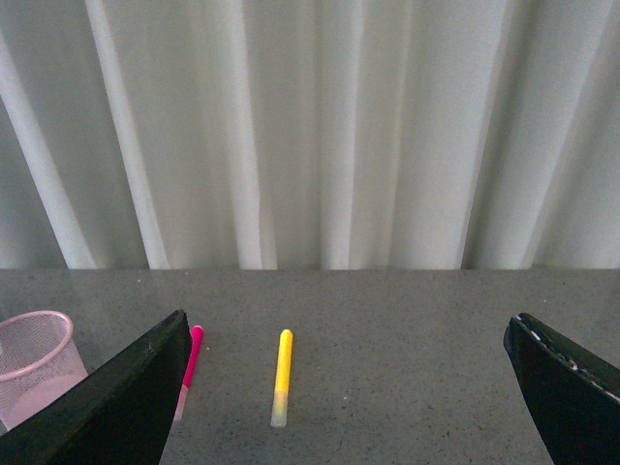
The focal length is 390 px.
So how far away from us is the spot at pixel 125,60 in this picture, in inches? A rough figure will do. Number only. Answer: 19
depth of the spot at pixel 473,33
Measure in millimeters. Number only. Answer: 467
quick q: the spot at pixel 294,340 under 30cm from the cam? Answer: No
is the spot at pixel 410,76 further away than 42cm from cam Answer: Yes
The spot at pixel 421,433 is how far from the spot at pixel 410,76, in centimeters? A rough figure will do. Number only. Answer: 45
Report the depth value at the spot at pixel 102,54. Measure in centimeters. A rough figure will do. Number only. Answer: 48
